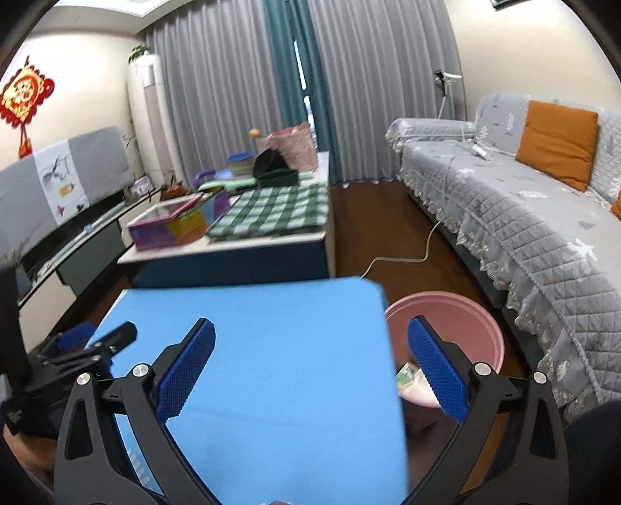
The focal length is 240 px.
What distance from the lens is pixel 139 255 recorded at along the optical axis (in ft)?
1.70

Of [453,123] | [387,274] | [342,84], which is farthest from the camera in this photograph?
[342,84]

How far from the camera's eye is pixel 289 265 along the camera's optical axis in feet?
1.53

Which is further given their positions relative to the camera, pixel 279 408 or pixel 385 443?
pixel 279 408

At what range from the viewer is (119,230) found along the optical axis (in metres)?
1.23

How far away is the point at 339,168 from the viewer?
6.840 ft

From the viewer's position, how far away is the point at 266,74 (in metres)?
1.65

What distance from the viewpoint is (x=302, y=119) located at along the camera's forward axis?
6.095 ft

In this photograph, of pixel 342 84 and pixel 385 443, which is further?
pixel 342 84

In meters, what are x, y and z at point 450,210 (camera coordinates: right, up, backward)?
(0.587, 0.186, -0.865)

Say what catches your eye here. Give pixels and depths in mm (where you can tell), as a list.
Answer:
- blue-topped table [272, 349]: 350 mm
- pink bin [477, 315]: 368 mm
- white cable [403, 260]
- grey-covered sofa [524, 217]

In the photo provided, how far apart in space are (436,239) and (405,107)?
1433 mm

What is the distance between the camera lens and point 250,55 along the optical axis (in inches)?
60.86

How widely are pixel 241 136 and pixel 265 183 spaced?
1651 mm

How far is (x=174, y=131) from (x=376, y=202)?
2.00 metres

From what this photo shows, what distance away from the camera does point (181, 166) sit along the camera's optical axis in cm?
192.9

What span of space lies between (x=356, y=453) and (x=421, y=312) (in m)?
0.32

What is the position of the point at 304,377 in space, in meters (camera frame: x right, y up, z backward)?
(-0.008, -0.170, -0.301)
